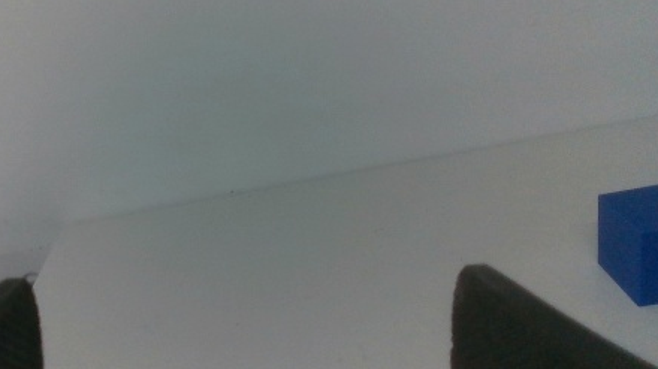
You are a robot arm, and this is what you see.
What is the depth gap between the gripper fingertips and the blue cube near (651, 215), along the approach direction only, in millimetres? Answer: around 246 mm
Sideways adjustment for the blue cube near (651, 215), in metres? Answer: right 0.242 m
